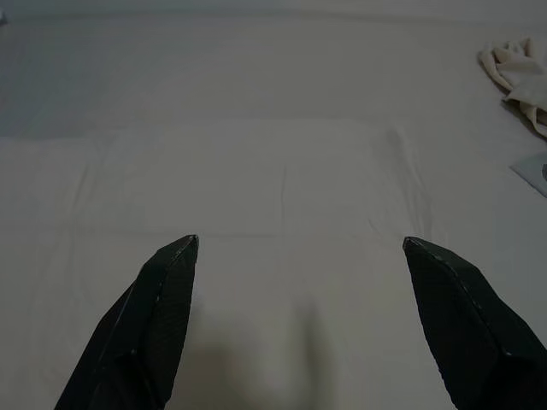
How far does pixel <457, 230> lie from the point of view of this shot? 0.417 metres
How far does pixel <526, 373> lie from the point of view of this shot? 0.064 metres
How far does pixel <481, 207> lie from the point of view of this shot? 0.447 metres
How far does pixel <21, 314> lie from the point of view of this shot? 0.242 metres
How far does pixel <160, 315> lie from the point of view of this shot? 0.076 metres
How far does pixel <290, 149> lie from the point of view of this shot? 0.364 metres
